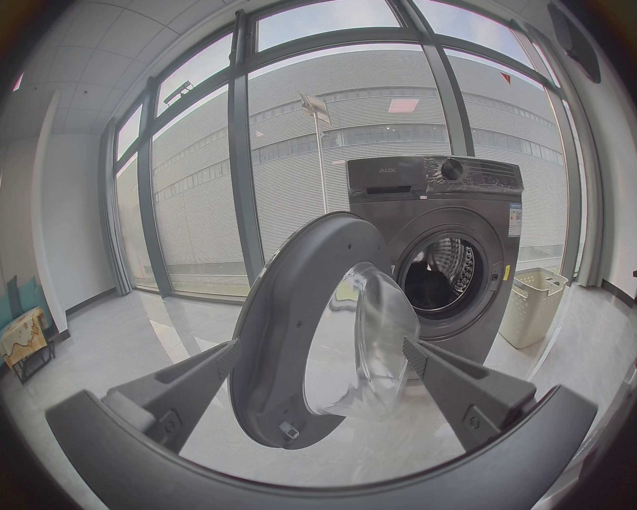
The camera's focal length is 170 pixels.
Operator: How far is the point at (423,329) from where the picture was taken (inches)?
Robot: approx. 19.9 inches
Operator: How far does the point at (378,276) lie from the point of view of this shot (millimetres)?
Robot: approx. 287 millimetres
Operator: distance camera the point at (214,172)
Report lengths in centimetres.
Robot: approx. 118.4 centimetres
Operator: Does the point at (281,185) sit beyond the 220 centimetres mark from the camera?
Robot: nope
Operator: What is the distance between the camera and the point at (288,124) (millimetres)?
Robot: approx. 1003 millimetres
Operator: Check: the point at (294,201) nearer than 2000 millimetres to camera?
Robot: yep
